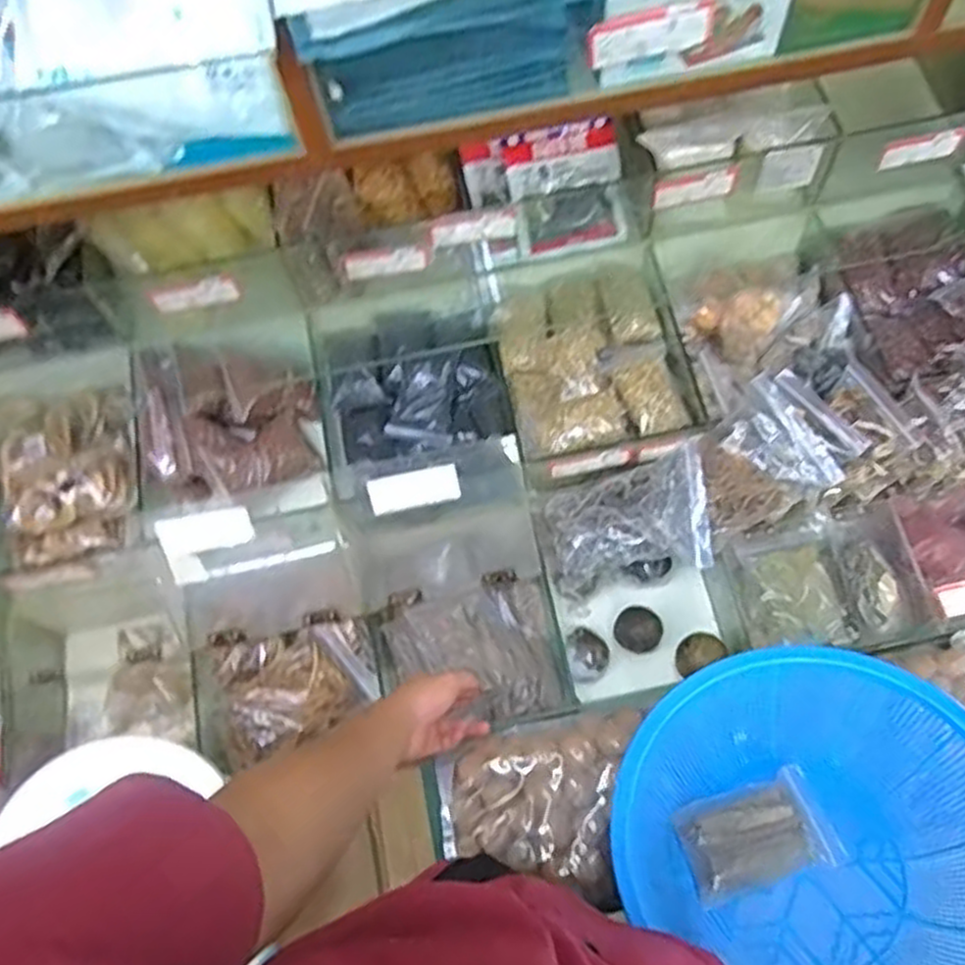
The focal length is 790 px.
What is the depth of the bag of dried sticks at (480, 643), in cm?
89.3
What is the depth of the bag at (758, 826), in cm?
75.0
